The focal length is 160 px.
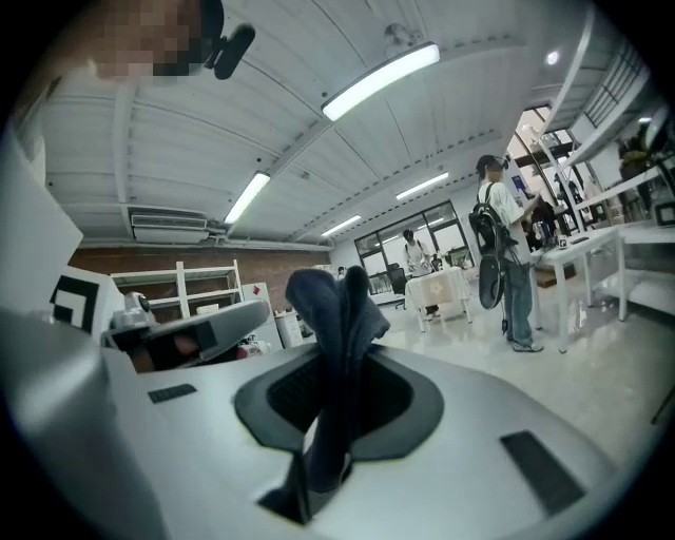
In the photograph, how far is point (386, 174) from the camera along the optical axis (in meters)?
2.931

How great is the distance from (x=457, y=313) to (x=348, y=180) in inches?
124.70

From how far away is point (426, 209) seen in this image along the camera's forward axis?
4.326 meters

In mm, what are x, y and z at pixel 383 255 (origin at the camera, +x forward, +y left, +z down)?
(5093, -1368, -355)

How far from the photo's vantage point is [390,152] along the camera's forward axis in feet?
7.557

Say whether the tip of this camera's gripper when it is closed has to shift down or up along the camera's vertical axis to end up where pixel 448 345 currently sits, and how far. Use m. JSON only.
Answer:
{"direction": "down", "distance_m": 0.881}

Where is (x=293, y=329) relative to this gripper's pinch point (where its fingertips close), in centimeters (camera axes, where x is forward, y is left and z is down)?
(332.8, 109.3, 139.8)

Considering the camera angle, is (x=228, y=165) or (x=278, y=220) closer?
(x=228, y=165)

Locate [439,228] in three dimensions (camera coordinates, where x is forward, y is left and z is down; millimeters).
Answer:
(4250, -2917, -1144)

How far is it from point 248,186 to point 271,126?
781mm

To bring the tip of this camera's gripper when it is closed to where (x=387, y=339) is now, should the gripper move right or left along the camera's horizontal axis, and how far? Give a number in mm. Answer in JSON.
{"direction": "right", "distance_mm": 767}

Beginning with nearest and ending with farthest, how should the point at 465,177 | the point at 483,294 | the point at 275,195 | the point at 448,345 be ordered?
the point at 483,294, the point at 448,345, the point at 275,195, the point at 465,177

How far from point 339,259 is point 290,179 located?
3.784 m

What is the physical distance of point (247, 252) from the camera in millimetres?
3637

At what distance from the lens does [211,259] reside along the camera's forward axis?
2876 mm

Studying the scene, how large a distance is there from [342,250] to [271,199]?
338.2 centimetres

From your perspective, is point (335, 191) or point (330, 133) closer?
point (330, 133)

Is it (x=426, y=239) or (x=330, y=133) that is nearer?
(x=330, y=133)

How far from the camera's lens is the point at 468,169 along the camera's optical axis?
3.102 metres

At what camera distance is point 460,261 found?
410.9 cm

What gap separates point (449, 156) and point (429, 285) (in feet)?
8.393

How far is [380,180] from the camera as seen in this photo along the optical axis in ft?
10.249

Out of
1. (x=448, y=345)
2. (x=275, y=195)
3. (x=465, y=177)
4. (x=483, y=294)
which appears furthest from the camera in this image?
(x=465, y=177)

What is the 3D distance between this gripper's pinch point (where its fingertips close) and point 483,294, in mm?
1575

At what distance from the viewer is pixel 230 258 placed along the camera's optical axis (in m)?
3.238

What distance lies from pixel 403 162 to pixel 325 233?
2610 mm

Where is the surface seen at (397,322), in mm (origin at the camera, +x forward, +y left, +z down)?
(3146, -1169, 1172)
